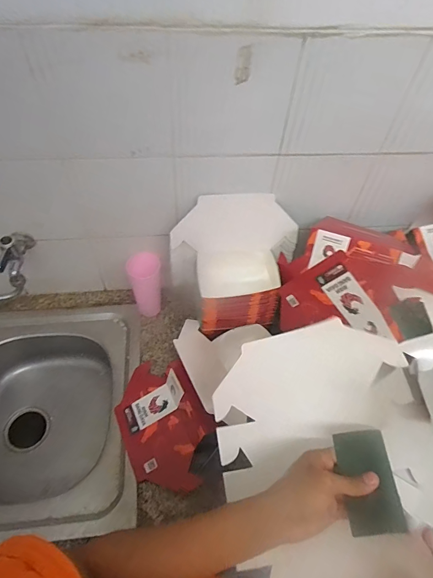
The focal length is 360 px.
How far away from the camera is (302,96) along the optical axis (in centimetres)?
60.0

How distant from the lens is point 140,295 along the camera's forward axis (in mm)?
910

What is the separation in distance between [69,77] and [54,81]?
0.121ft

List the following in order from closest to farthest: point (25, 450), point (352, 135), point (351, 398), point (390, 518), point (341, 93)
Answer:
point (390, 518), point (351, 398), point (341, 93), point (352, 135), point (25, 450)

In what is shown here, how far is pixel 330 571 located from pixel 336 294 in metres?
0.413

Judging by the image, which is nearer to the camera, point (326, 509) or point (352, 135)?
point (326, 509)

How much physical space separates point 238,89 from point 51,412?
0.881 meters

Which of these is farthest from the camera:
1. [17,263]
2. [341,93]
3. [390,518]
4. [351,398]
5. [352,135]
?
[17,263]

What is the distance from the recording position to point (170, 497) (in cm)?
69.3

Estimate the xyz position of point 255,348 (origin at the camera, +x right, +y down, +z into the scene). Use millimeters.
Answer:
(66, 100, 596)

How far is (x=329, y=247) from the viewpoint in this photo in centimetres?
72.5

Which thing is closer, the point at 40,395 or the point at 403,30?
the point at 403,30

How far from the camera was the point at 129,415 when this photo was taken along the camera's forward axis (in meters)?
0.783

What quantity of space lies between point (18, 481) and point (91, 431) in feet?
0.621

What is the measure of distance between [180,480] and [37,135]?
2.361ft

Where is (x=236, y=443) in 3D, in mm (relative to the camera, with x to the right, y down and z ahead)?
(29, 226, 523)

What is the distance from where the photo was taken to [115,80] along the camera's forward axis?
687 millimetres

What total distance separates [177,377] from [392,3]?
74.4 cm

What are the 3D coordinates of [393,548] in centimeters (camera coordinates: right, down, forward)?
(18.1, 26.6, 36.6)

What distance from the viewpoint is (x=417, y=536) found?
0.360 m

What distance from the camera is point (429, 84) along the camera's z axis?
607mm

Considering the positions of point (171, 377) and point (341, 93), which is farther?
point (171, 377)

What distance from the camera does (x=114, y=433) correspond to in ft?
2.529
